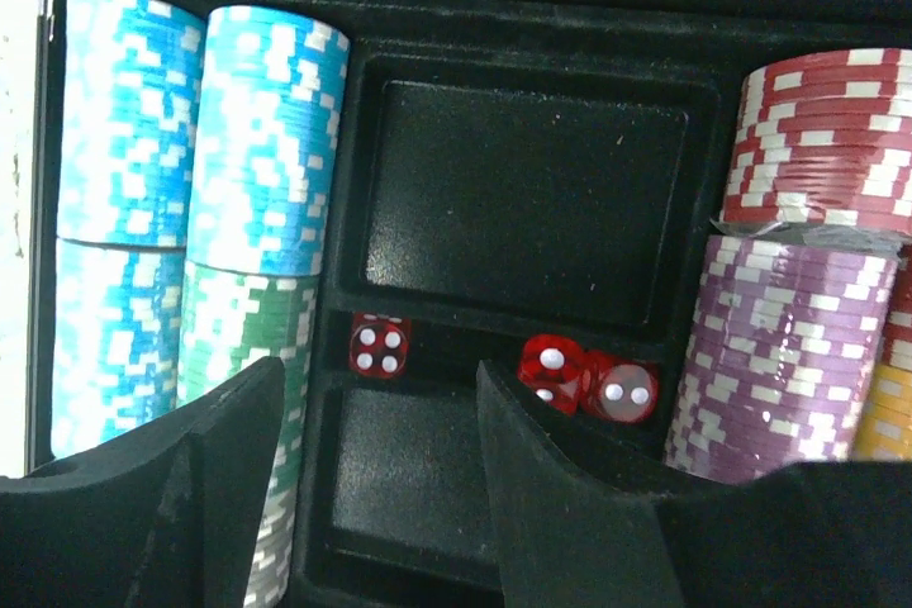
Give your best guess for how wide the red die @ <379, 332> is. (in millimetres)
Probably around 17 mm.

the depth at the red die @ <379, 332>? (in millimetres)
It's about 165 mm away.

